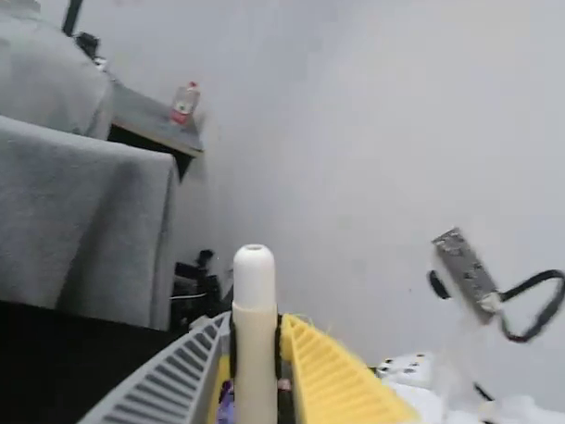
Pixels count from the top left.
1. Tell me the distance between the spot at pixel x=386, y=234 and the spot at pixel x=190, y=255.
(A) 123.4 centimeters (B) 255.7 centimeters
A
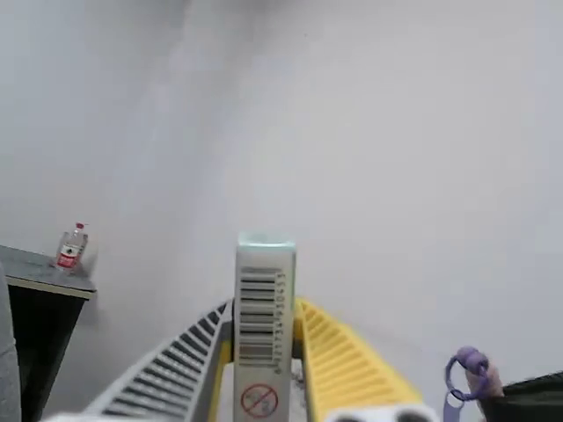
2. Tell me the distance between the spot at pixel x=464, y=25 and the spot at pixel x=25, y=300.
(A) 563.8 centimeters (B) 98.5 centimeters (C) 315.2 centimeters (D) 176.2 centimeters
D
